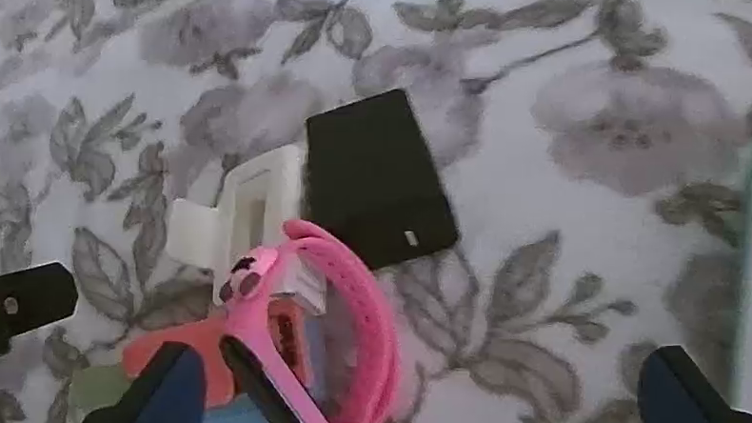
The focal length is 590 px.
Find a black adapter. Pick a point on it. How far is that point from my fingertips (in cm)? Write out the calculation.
Where the fingertips would meet: pixel (422, 344), depth ≈ 12.9 cm
Black adapter: pixel (379, 170), depth ≈ 18.1 cm
Forward = object depth - fingertip depth = 18.1 - 12.9 = 5.2 cm
Right of the fingertips ≈ -1.3 cm
Down from the fingertips ≈ -4.1 cm
Distance = sqrt(forward^2 + right^2 + down^2) = sqrt(5.2^2 + (-1.3)^2 + (-4.1)^2) = 6.7 cm
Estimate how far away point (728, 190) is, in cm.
18.0
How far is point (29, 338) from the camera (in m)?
0.21
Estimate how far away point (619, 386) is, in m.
0.16
